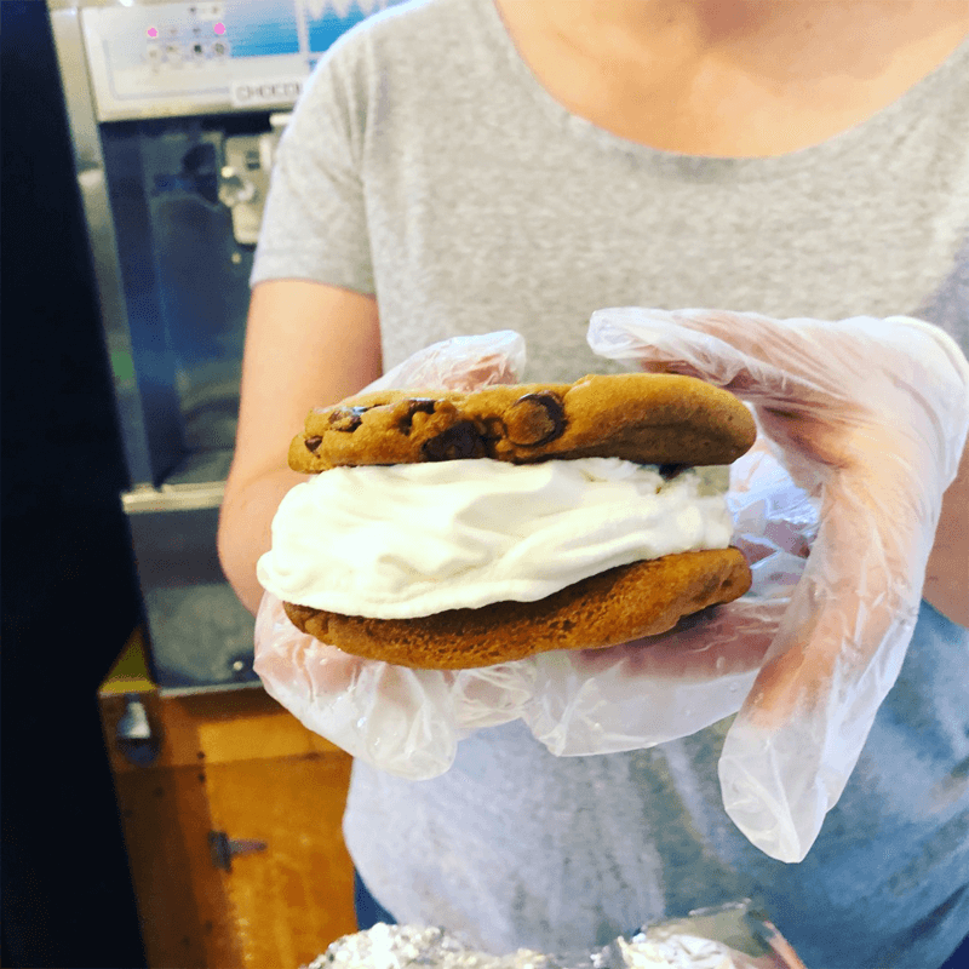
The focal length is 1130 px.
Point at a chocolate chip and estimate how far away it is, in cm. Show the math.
Position in the image: (456, 443)
Opposite edges: (420, 451), (483, 437)
Span in the image = √((483 - 420)² + (451 - 437)²) = 65 px
Real span ≈ 1.3 cm
Distance = focal length × real span / span in the image = 1130 × 1.3 / 65 = 22.6 cm
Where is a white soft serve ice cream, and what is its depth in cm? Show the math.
Position in the image: (476, 531)
Opposite edges: (262, 560), (723, 505)
Span in the image = √((723 - 262)² + (560 - 505)²) = 464 px
Real span ≈ 9.9 cm
Distance = focal length × real span / span in the image = 1130 × 9.9 / 464 = 24.1 cm
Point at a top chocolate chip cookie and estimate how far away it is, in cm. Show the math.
Position in the image: (533, 424)
Opposite edges: (293, 439), (751, 417)
Span in the image = √((751 - 293)² + (439 - 417)²) = 459 px
Real span ≈ 9.5 cm
Distance = focal length × real span / span in the image = 1130 × 9.5 / 459 = 23.4 cm
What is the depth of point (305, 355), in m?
0.33
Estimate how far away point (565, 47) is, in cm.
33.5
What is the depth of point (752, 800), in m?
0.26
